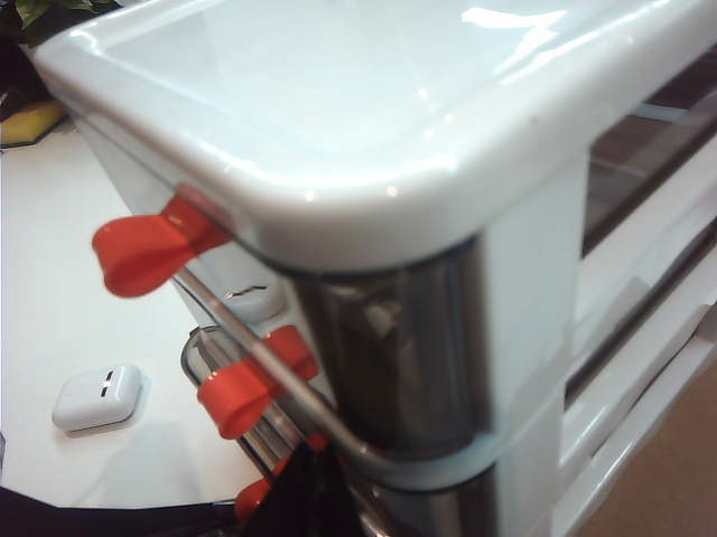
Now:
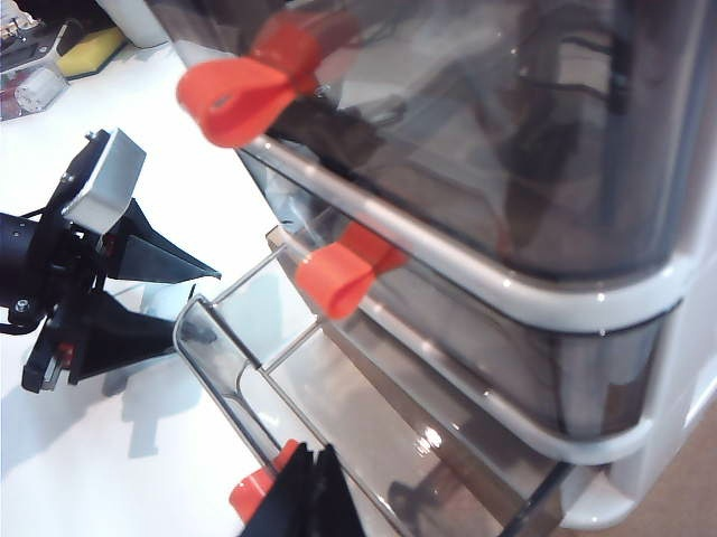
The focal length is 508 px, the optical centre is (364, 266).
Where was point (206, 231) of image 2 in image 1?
[133, 314]
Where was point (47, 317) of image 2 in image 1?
out of view
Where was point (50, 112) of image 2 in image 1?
out of view
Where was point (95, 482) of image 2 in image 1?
out of view
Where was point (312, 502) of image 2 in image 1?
on the gripper
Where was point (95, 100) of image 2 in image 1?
[29, 171]
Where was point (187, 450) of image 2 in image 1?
out of view
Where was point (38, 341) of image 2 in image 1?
out of view
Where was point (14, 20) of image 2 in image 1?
out of view
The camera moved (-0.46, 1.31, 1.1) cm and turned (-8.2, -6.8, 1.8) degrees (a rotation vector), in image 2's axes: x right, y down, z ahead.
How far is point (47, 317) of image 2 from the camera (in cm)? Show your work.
In image 1: out of view, so can't triangulate
Depth by eye ≈ 29.7 cm
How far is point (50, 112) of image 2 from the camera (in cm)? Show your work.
In image 1: out of view, so can't triangulate
Depth by eye ≈ 76.5 cm
